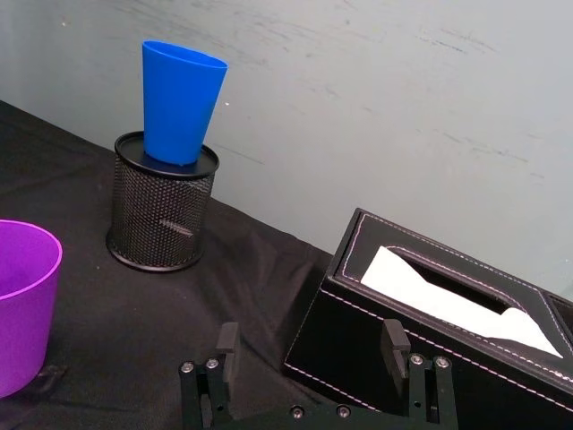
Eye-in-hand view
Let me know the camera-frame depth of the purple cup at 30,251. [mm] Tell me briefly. The purple cup at 30,251 sits 200 mm from the camera.
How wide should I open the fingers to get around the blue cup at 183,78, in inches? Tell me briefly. The width of the blue cup at 183,78 is 2.0 in.
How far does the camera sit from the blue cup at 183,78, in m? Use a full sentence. From the lens, the blue cup at 183,78 is about 0.241 m away.
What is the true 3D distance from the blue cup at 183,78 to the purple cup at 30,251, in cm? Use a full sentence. distance from the blue cup at 183,78 to the purple cup at 30,251 is roughly 14.4 cm
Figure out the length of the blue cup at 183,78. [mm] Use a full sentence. Taking its longest dimension, the blue cup at 183,78 measures about 92 mm.
